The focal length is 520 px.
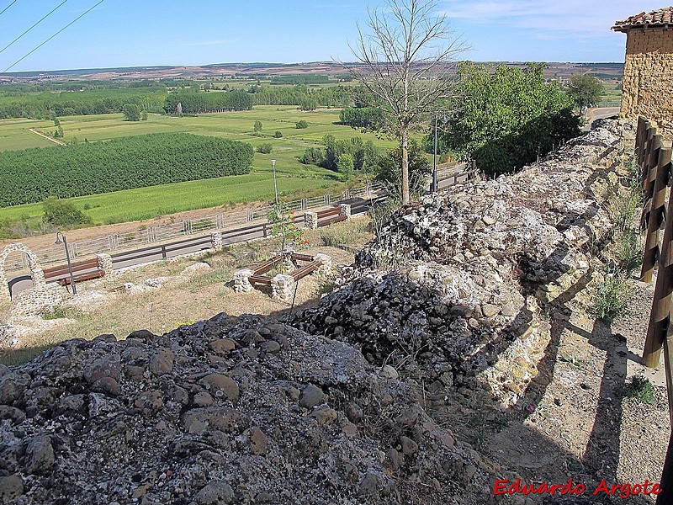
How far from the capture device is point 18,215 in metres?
54.8

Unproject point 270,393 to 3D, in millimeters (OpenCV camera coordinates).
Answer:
(-366, 781, 2883)

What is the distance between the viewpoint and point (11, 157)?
74.6 m

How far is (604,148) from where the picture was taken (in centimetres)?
1121

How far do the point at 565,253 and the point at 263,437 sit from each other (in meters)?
4.66

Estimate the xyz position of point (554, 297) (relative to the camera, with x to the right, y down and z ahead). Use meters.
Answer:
(2.42, 0.50, 5.76)

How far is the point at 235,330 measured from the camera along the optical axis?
12.1ft

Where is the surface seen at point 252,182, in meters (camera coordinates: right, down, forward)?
(-10.91, -9.16, 67.81)

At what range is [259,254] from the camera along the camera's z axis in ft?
66.7

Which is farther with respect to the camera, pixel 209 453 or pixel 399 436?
pixel 399 436

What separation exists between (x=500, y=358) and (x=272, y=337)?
2.23m

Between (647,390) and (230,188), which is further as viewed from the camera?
(230,188)

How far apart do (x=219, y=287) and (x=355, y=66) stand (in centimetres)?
930

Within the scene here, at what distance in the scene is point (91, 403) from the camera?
2.46 metres

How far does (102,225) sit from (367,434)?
46488 mm

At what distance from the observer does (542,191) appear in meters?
7.57

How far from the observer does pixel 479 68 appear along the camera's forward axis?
23.3 metres

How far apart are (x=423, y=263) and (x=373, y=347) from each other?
1.23m

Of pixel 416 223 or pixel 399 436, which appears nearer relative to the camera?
pixel 399 436

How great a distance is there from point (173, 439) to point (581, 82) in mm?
59019

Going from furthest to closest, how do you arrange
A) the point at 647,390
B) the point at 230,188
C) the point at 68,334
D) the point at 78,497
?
the point at 230,188
the point at 68,334
the point at 647,390
the point at 78,497

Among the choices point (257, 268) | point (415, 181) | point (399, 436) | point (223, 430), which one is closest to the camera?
point (223, 430)

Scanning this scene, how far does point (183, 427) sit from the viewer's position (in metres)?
2.47
